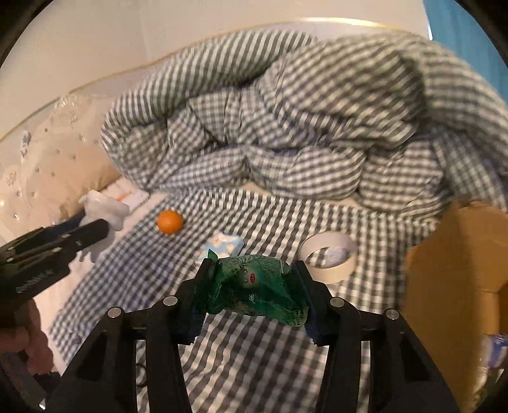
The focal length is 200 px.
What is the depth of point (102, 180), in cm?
63.0
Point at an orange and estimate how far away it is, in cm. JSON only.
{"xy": [170, 221], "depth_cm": 38.1}
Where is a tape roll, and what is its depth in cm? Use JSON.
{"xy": [329, 256], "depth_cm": 28.8}
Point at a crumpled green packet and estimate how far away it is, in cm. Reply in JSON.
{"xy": [254, 287], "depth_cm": 10.8}
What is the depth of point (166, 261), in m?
0.329
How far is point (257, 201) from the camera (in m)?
0.416
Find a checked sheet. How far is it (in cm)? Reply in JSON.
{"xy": [241, 346], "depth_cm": 19.6}
